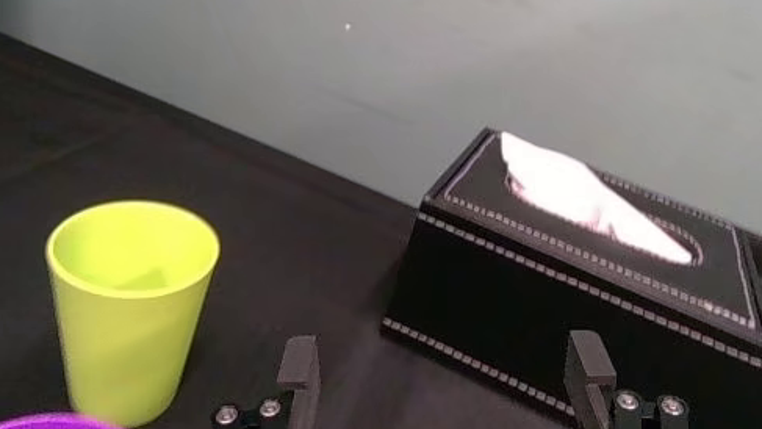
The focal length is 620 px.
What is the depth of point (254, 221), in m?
0.422
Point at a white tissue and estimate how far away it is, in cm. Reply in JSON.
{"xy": [551, 180], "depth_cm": 34.6}
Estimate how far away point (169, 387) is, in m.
0.267
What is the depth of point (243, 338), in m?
0.328
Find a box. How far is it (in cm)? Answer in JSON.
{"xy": [761, 332], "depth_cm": 27.8}
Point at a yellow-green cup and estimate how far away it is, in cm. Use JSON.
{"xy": [132, 262], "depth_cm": 27.9}
